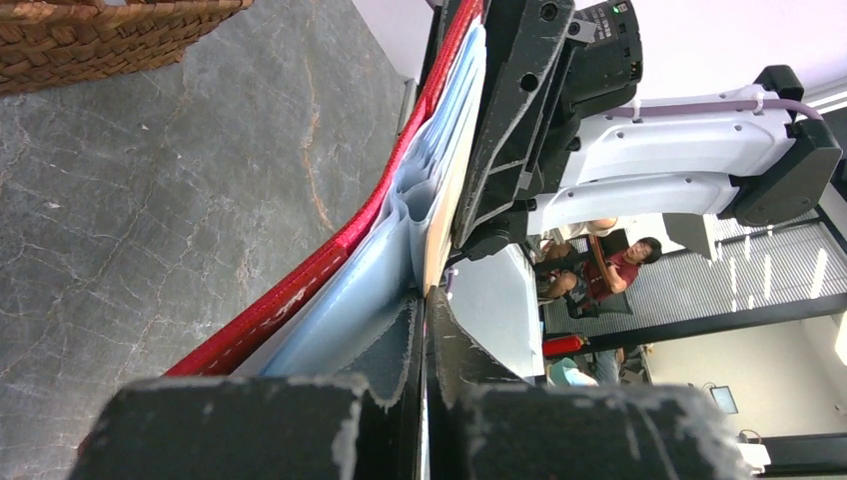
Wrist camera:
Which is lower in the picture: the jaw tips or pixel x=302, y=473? pixel x=302, y=473
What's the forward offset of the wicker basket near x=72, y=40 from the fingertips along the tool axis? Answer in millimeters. 91 millimeters
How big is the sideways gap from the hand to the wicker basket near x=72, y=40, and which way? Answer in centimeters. 14 centimeters left
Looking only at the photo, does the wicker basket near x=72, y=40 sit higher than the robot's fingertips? yes
